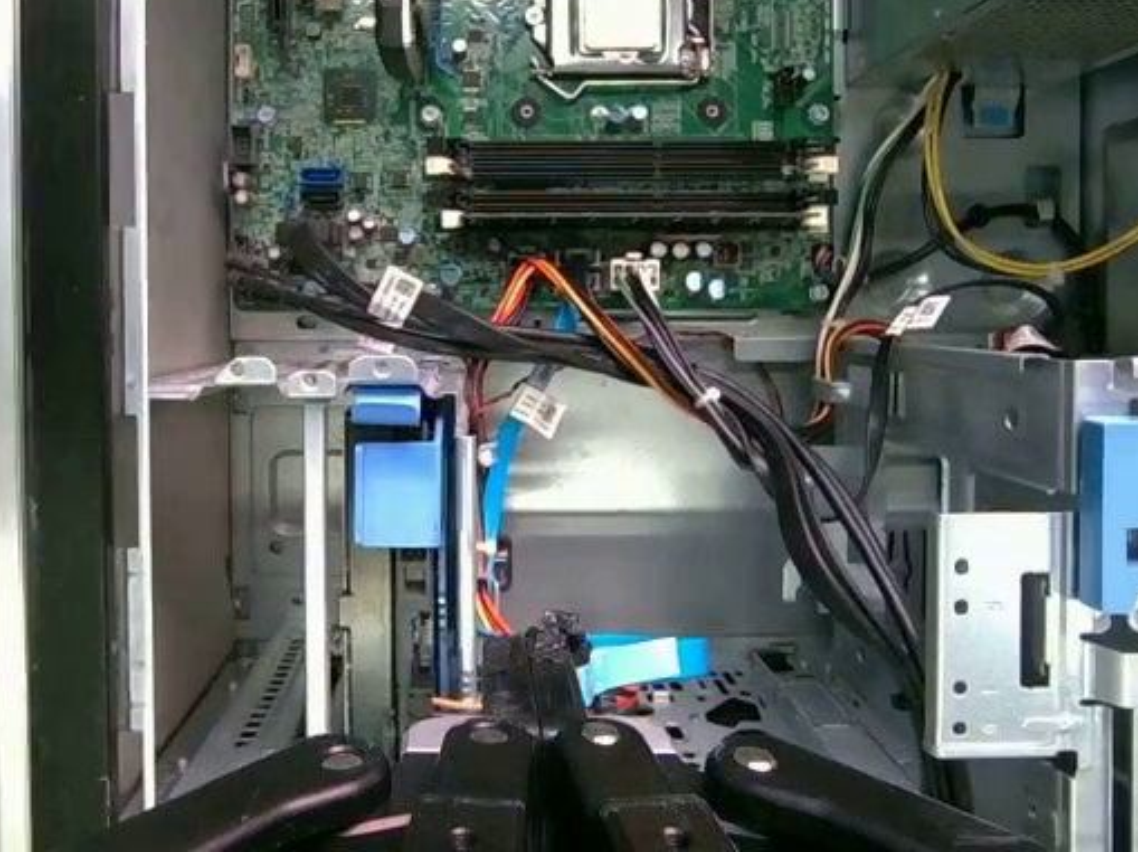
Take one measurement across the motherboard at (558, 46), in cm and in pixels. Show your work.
Real span ≈ 24.2 cm
Edge pixels: (233, 46), (830, 46)
Span in pixels = 830 - 233 = 597 px
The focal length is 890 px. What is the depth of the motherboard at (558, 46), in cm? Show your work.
Distance = focal length · real span / span in pixels = 890 · 24.2 / 597 = 36.1 cm
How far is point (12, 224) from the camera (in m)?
0.376
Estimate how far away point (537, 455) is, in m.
0.380
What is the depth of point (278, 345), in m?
0.370
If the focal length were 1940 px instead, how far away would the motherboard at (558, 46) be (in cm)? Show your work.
Distance = focal length · real span / span in pixels = 1940 · 24.2 / 597 = 78.6 cm
